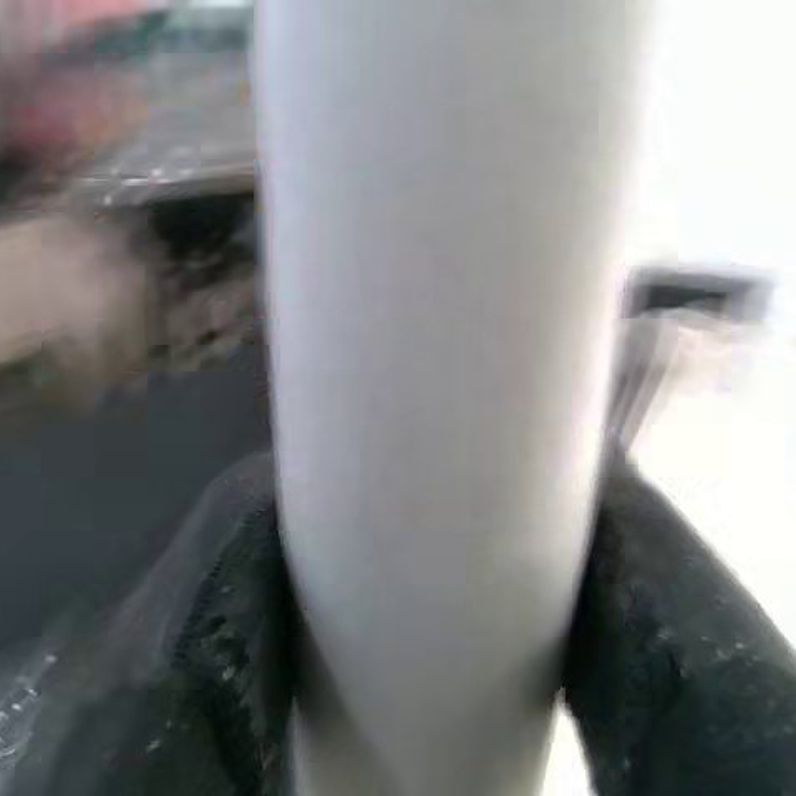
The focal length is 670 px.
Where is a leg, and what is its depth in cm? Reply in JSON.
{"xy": [435, 382], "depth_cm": 5.5}
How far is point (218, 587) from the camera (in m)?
0.06
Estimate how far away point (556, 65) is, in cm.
5.1
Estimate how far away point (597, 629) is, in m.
0.07
